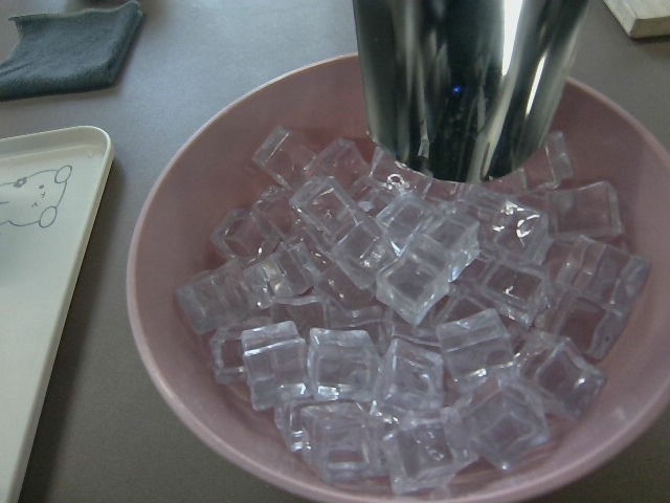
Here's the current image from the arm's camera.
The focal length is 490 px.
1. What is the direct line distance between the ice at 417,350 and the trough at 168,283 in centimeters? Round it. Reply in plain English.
They're about 11 cm apart.
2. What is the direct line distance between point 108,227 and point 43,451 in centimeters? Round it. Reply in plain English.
They're about 15 cm apart.
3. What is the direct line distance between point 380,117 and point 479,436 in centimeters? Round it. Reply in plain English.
They're about 12 cm apart.
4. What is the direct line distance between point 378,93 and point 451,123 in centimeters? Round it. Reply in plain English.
They're about 3 cm apart.
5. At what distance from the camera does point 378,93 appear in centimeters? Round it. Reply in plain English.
17 cm.
